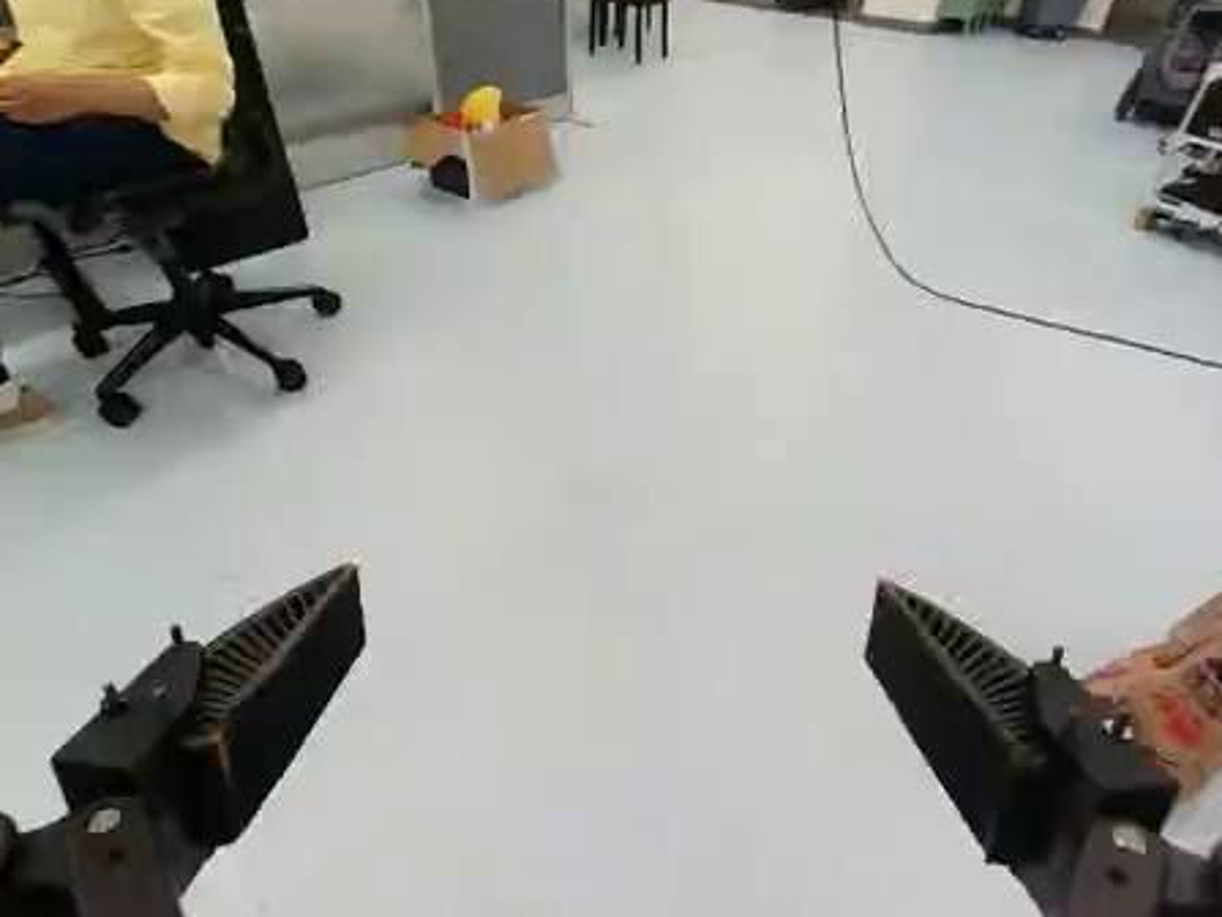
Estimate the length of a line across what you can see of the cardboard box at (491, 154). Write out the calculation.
Physical size ≈ 53.9 cm
Opposite edges: (414, 165), (549, 146)
Apparent size = sqrt((549 - 414)^2 + (165 - 146)^2) = 136 px
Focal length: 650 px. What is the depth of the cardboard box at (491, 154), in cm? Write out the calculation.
Depth = focal length * physical size / apparent size = 650 * 53.9 / 136 = 257.6 cm
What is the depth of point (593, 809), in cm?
93.1
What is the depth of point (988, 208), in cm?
268.0
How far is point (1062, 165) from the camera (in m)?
3.11
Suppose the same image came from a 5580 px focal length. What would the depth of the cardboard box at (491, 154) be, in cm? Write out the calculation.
Depth = focal length * physical size / apparent size = 5580 * 53.9 / 136 = 2211.5 cm
